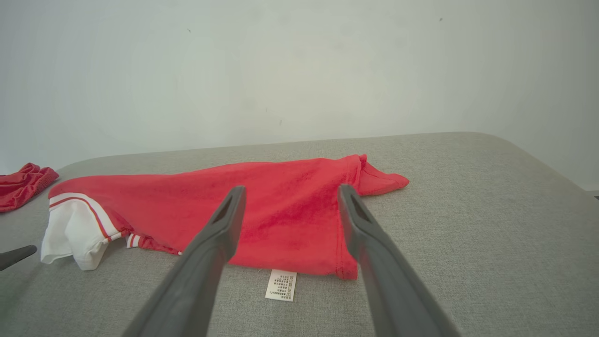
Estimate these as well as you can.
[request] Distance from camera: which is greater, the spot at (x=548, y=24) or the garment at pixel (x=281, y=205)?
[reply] spot at (x=548, y=24)
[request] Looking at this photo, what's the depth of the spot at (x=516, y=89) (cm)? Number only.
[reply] 53.1
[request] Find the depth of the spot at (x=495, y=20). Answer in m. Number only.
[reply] 0.465
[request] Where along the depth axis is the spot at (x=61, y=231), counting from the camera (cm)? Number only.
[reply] 27.3
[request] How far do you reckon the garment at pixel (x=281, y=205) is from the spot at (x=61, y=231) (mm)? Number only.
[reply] 283
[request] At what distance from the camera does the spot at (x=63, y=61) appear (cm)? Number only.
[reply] 60.3
